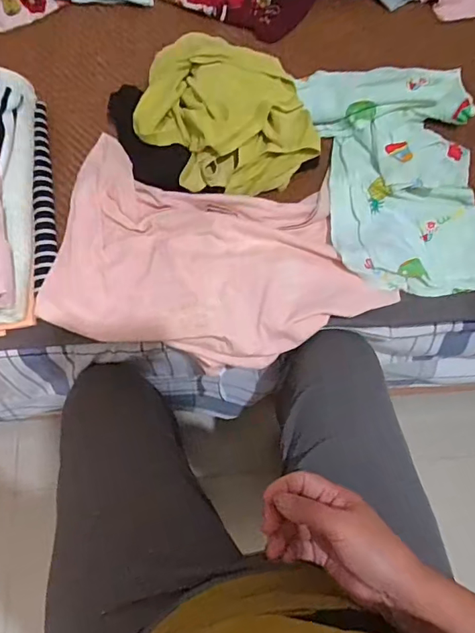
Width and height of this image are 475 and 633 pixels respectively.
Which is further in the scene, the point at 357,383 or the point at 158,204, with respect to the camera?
the point at 158,204

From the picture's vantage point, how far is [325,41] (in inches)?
31.52

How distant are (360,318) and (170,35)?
57.0cm

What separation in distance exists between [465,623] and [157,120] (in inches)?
24.39

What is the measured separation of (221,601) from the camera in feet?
1.288

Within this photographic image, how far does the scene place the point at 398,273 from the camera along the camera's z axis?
638mm

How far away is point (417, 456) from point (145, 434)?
3.050ft

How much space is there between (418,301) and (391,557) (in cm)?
37.4

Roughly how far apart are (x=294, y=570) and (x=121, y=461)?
0.274 meters

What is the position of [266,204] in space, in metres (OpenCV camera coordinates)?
(0.038, -0.149, 0.649)

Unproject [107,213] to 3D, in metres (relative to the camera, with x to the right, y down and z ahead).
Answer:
(-0.176, -0.139, 0.664)

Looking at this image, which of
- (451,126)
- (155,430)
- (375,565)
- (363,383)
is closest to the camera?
(375,565)

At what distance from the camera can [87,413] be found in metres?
0.635

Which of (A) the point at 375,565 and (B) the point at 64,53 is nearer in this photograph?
(A) the point at 375,565

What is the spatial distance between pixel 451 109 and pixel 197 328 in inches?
19.23

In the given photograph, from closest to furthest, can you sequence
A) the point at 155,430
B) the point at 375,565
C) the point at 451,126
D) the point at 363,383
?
the point at 375,565
the point at 363,383
the point at 155,430
the point at 451,126

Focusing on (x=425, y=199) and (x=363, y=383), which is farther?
(x=425, y=199)

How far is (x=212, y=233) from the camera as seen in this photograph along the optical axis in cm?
61.5

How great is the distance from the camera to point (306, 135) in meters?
0.636

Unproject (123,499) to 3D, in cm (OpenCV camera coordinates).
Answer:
(-13.7, 22.0, 58.7)

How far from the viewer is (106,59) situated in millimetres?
788

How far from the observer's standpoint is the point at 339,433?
56.7cm

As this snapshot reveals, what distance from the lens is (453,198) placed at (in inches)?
26.81
